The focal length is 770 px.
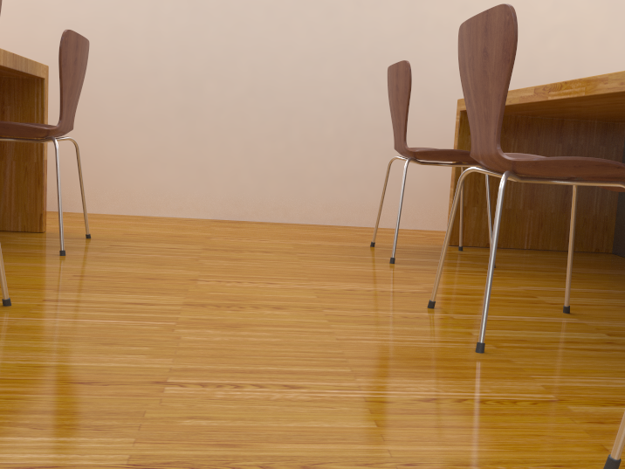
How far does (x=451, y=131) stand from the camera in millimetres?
3746

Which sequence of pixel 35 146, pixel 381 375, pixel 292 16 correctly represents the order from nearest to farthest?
pixel 381 375
pixel 35 146
pixel 292 16

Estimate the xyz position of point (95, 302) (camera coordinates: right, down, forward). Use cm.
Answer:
(-50, 16, 179)

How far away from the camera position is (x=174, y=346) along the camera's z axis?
1463mm

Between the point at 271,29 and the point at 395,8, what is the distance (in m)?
0.60

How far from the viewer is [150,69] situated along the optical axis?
3586 millimetres

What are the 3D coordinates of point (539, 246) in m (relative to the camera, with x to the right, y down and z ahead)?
(0.96, 0.05, 3.25)

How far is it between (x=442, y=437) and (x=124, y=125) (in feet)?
9.36

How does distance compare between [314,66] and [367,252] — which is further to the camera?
[314,66]

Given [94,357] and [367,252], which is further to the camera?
[367,252]

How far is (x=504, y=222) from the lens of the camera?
10.6 feet

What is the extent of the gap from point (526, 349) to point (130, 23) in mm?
2631

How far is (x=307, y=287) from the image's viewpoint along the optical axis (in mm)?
2120

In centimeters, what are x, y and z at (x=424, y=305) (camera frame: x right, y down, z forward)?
(29, 18, 197)

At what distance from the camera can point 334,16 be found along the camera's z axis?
363 cm

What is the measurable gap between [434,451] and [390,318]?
0.79 metres

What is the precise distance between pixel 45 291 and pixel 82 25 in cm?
201

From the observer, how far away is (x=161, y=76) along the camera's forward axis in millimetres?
3593

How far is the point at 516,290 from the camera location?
2265 mm

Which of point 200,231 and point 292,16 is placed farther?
point 292,16

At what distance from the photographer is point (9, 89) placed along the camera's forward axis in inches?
111

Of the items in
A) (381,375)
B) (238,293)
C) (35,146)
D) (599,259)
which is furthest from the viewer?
(599,259)

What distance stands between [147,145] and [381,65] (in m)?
1.16
